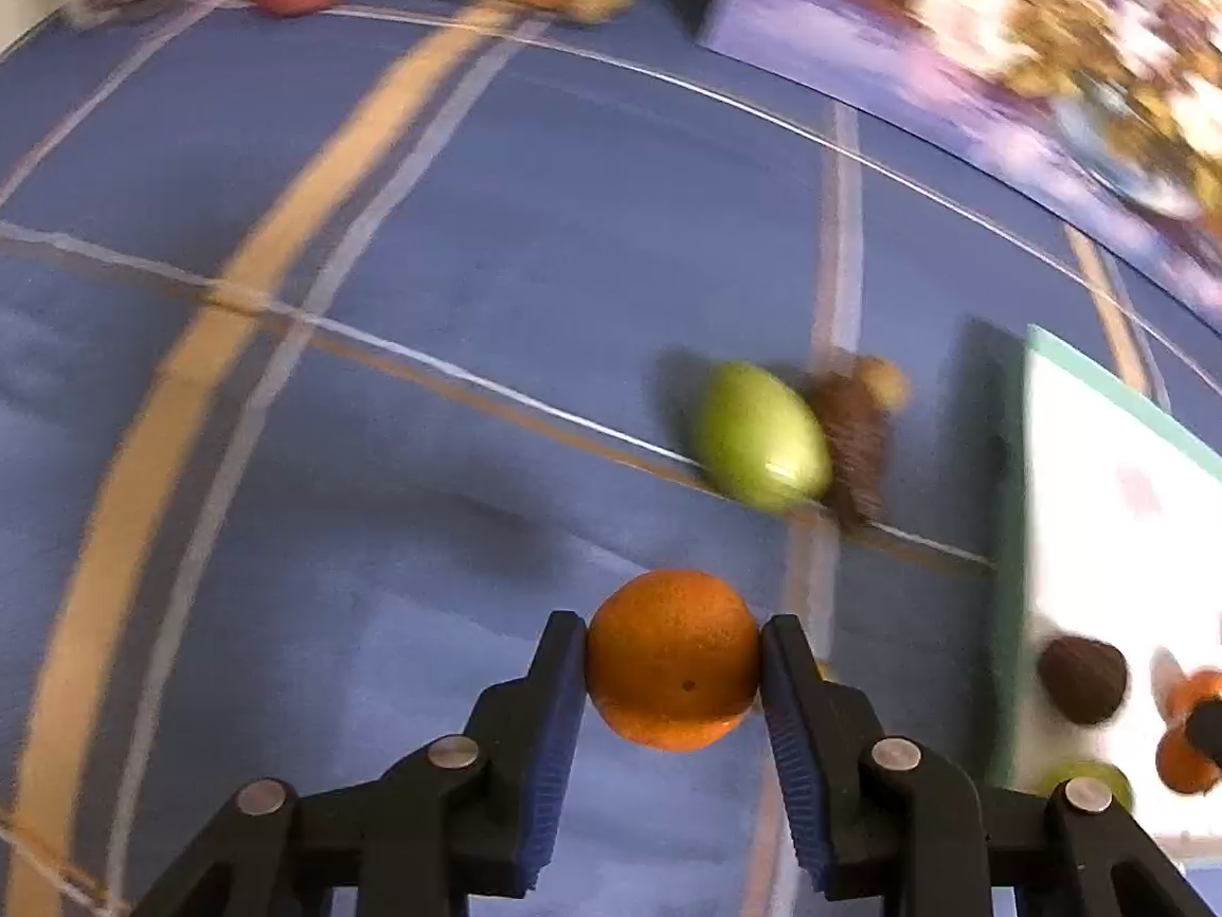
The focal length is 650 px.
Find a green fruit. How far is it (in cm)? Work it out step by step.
Location: (762, 455)
Endpoints: (744, 503), (785, 385)
Span in pixels = √((785 - 744)² + (503 - 385)²) = 125 px
Actual span ≈ 4.0 cm
Distance from the camera = focal length · actual span / span in pixels = 650 · 4.0 / 125 = 20.8 cm
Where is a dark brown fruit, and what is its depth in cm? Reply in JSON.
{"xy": [1086, 681], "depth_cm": 19.5}
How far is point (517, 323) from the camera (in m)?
0.226
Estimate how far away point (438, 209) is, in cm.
24.0
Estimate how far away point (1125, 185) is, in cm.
35.7
